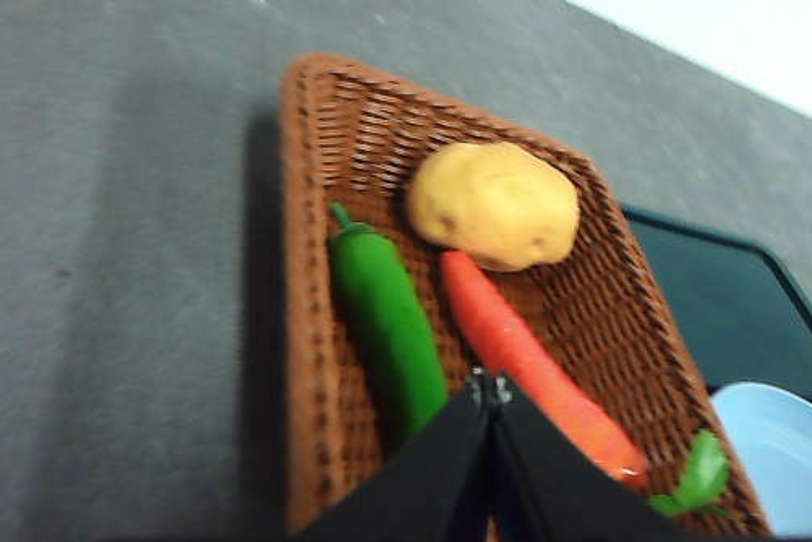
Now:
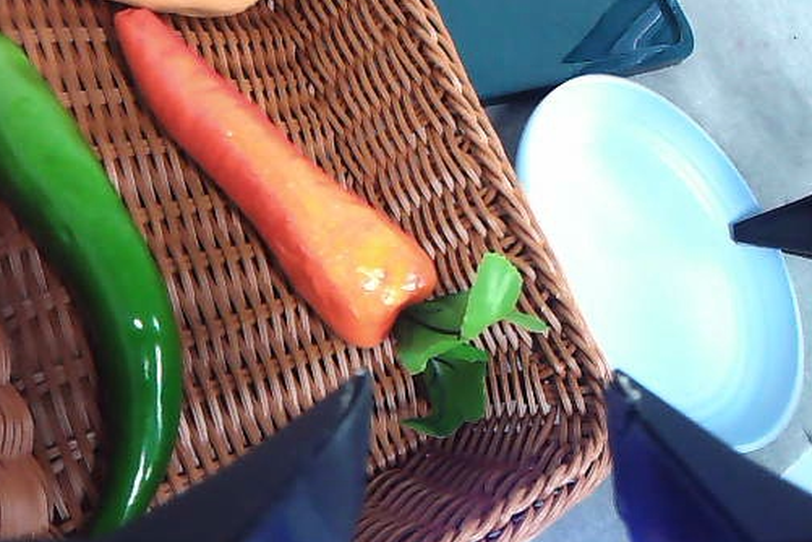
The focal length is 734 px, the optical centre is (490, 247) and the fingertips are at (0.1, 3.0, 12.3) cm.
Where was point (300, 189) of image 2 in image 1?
[551, 377]
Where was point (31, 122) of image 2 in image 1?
[397, 286]
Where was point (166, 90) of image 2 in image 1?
[469, 297]
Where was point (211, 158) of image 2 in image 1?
[488, 347]
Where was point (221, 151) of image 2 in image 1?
[497, 342]
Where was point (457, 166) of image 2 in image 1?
[668, 398]
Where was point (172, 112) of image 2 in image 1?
[469, 312]
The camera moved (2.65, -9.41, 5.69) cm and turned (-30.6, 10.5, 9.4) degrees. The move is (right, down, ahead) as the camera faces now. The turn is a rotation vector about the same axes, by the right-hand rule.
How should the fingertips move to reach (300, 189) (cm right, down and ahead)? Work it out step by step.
Match in image 1: (551, 377)
Lens distortion: small
With the camera's turn undone = (551, 377) rotated by (30.6, -10.5, -9.4) degrees = (400, -29)
Parallax in y = -29 - 189 = -218 px
Pixels from centre = -29 - 247 = -276 px
Depth = (focal length · move down - pixels from centre · move ahead) / parallax = (734 · (-9.41) - (-276) · 5.69) / (-218) = (-6906.94 - (-1570.44)) / (-218) = -5336.5 / (-218) = 24.5 cm
Right of the camera = (x - centre x) · depth / focal length = (300 - 490) · 24.5 / 734 = -6.3 cm
Down from the camera = (y - centre y) · depth / focal length = (189 - 247) · 24.5 / 734 = -1.9 cm
Offset = (right, down, depth) - fingertips = (-6.3, -1.9, 24.5) - (0.1, 3.0, 12.3) = (-6.4, -4.9, 12.2) cm
Would closing now pinch that exact spot? no
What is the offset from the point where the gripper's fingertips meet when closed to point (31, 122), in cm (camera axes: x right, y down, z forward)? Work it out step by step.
Match in image 1: (397, 286)
Lens distortion: small
With the camera's turn undone = (397, 286) rotated by (30.6, -10.5, -9.4) degrees = (205, -112)
Parallax in y = -112 - 122 = -234 px
Pixels from centre = -112 - 247 = -359 px
Depth = (focal length · move down - pixels from centre · move ahead) / parallax = (734 · (-9.41) - (-359) · 5.69) / (-234) = (-6906.94 - (-2042.71)) / (-234) = -4864.23 / (-234) = 20.8 cm
Right of the camera = (x - centre x) · depth / focal length = (31 - 490) · 20.8 / 734 = -13.0 cm
Down from the camera = (y - centre y) · depth / focal length = (122 - 247) · 20.8 / 734 = -3.5 cm
Offset = (right, down, depth) - fingertips = (-13.0, -3.5, 20.8) - (0.1, 3.0, 12.3) = (-13.1, -6.5, 8.5) cm
Would closing now pinch that exact spot? no
